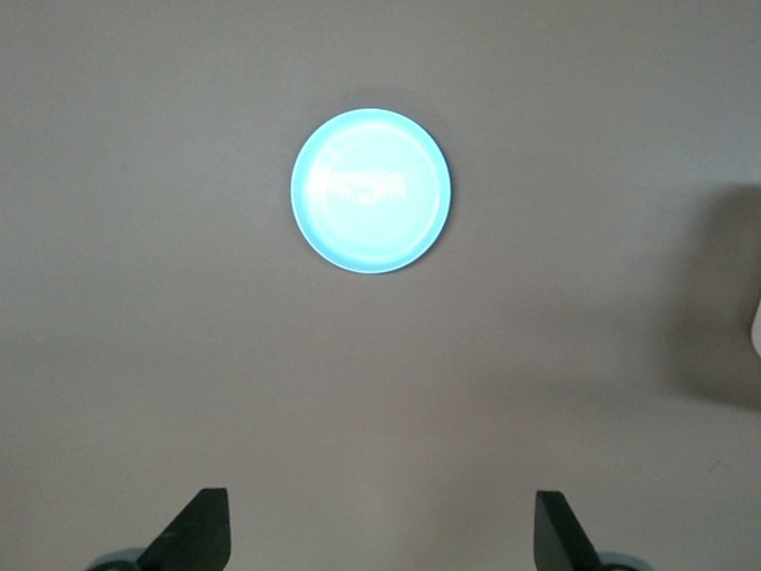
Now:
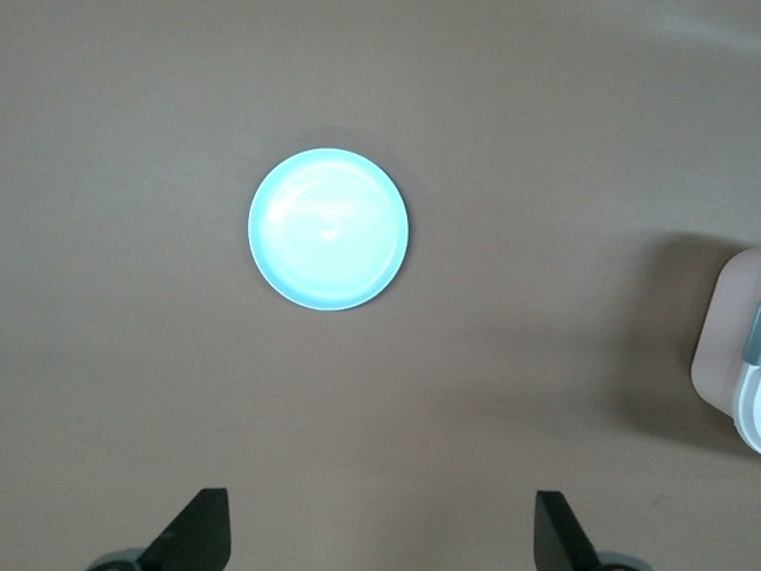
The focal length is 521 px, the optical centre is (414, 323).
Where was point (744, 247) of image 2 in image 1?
out of view
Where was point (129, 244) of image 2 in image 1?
[178, 212]
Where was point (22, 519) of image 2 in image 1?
[92, 474]
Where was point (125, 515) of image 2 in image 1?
[183, 473]
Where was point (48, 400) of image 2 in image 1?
[111, 363]
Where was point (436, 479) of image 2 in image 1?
[481, 442]
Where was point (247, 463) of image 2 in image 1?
[295, 424]
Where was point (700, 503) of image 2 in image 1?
[760, 471]
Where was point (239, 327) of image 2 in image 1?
[284, 292]
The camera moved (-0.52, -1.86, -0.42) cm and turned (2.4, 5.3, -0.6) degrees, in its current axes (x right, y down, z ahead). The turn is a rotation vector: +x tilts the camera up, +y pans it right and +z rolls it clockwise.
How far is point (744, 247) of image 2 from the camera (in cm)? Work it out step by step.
Same point in image 1: out of view, so can't triangulate
Depth ≈ 62.0 cm
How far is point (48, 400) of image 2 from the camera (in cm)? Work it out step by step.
Same point in image 1: (111, 363)
Lens distortion: small
Corrected for the turn = (111, 363) rotated by (-2.4, -5.3, 0.6) degrees = (41, 385)
Shift in y = 385 - 400 = -15 px
Pixels from centre = 385 - 323 = 62 px
Depth = (focal length * move down - pixels from centre * move ahead) / shift = (521 * (-1.86) - 62 * (-0.42)) / (-15) = (-969.06 - (-26.04)) / (-15) = -943.02 / (-15) = 62.9 cm
